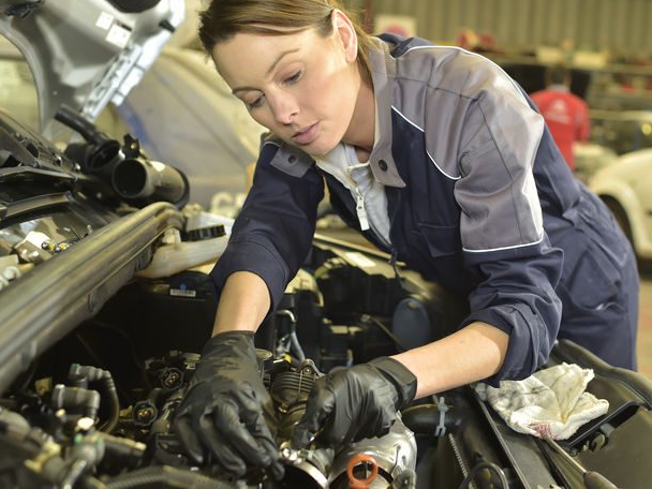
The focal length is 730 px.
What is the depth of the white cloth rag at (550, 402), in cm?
124.1
